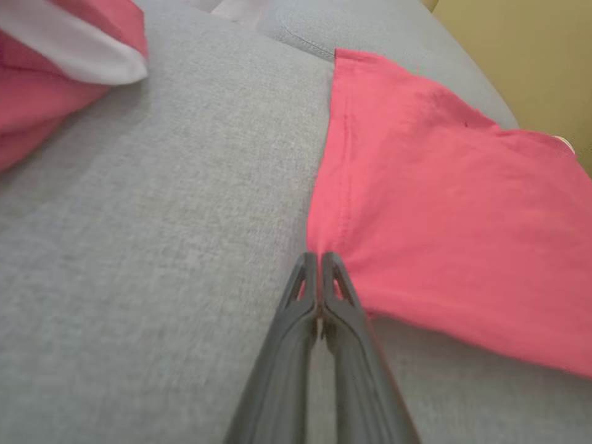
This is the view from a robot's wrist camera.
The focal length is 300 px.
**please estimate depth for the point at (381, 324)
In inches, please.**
5.2

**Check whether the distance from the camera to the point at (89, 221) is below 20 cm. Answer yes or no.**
Yes

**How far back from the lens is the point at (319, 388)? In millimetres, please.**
108

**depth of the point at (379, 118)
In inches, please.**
8.8

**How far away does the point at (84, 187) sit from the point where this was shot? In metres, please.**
0.131

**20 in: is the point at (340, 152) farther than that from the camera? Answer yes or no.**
No

